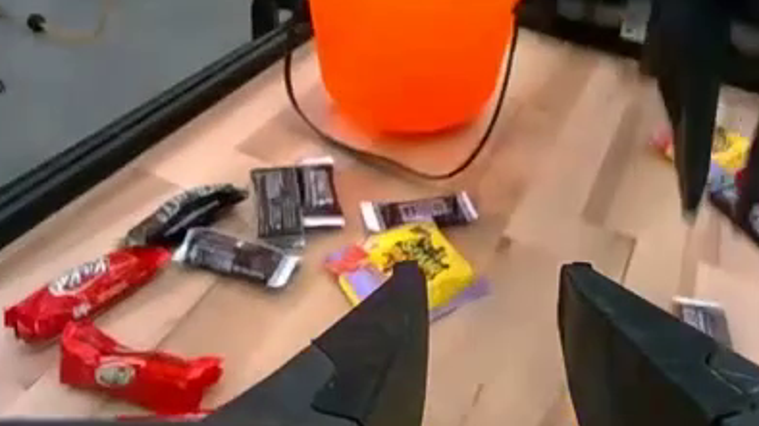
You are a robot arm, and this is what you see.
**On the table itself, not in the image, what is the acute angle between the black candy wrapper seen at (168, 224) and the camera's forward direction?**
43 deg

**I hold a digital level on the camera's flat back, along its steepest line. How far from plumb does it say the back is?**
42 deg

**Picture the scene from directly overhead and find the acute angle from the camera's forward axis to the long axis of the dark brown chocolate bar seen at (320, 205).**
13 deg

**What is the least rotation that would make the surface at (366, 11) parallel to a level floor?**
81 deg

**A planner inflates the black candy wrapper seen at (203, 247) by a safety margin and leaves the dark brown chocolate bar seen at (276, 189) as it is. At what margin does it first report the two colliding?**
12 millimetres

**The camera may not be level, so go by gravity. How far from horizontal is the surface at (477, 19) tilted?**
82 deg

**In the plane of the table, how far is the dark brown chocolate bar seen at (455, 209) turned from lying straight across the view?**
9 deg

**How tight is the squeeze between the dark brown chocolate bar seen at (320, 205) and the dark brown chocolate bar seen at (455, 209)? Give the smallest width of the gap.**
13 millimetres

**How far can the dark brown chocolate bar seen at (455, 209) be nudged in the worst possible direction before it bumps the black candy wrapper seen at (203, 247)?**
57 millimetres

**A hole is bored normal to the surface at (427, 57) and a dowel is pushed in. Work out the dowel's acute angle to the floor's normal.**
82 deg

